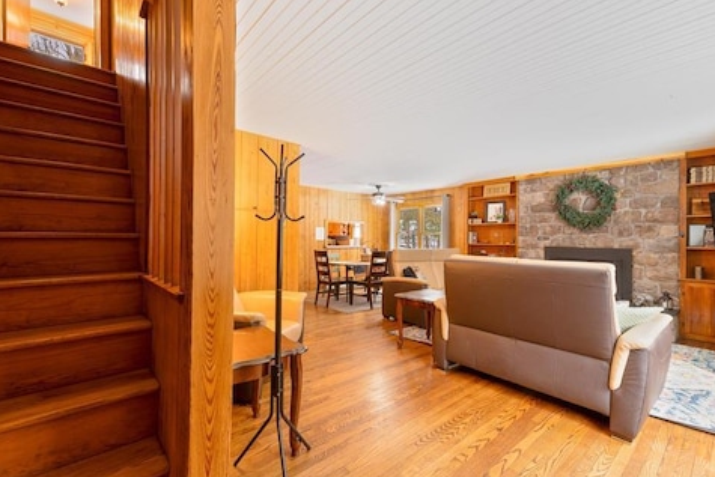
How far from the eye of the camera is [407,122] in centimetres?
375

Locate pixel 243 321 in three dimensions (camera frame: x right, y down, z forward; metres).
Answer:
(-0.81, 0.60, 2.54)

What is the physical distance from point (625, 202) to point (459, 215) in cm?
290

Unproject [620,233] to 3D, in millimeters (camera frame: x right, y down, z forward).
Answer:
(3938, -59, 5039)

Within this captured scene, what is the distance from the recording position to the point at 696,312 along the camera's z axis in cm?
431

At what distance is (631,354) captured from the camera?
2.07 metres

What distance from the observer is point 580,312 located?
2242mm

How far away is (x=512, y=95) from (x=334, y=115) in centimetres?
168

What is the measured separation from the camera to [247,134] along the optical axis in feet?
14.4

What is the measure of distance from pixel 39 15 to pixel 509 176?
24.2ft

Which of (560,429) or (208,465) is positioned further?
(560,429)

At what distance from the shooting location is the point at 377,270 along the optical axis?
6354 mm

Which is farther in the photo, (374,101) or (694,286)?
(694,286)

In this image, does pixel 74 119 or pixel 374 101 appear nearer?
pixel 74 119

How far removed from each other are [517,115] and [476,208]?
397 centimetres

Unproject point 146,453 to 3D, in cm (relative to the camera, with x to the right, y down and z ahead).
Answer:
(-76, 79, 128)

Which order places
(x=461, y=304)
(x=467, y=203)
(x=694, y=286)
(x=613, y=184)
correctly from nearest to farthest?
(x=461, y=304), (x=694, y=286), (x=613, y=184), (x=467, y=203)

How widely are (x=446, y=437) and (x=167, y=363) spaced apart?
1.66m

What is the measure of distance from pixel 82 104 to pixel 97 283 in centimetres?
163

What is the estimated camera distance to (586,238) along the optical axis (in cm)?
539

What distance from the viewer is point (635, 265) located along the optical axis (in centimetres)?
488

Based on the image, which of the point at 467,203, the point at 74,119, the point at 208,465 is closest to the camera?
the point at 208,465

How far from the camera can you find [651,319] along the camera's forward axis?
241 centimetres
